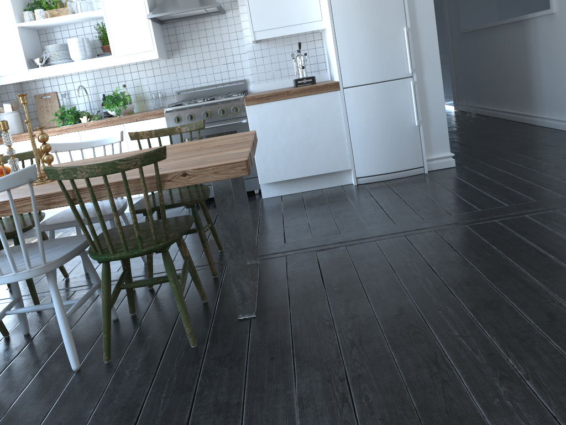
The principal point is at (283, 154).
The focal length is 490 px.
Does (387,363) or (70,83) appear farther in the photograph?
(70,83)

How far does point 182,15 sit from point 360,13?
65.5 inches

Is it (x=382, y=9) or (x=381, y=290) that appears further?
(x=382, y=9)

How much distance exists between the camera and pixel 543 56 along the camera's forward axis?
5.00 metres

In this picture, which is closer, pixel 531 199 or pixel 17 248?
pixel 17 248

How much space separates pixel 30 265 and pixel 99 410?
0.61m

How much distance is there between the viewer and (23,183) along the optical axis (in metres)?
1.80

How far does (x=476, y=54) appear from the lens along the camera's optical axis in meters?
6.61

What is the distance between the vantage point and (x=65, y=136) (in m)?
4.31

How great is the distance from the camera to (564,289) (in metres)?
1.93

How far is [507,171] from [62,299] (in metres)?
3.18

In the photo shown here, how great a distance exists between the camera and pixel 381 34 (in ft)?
12.7

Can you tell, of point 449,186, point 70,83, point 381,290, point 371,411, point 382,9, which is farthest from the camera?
point 70,83

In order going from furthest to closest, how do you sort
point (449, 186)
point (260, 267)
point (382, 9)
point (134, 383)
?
point (382, 9), point (449, 186), point (260, 267), point (134, 383)

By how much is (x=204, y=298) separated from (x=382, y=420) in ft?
3.83

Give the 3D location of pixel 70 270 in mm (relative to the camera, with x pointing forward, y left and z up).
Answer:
(3156, 1378, -754)

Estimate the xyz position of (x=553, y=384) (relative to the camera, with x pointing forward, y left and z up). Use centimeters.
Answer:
(143, -79, -67)

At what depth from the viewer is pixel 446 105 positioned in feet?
28.5

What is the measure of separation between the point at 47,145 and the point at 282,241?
144 cm

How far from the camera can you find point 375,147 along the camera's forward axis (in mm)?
4025

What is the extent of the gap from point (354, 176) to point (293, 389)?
2610 millimetres

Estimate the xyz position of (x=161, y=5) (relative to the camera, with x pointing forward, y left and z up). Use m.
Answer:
(4.26, 1.07, 1.30)

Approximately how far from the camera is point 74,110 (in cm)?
440
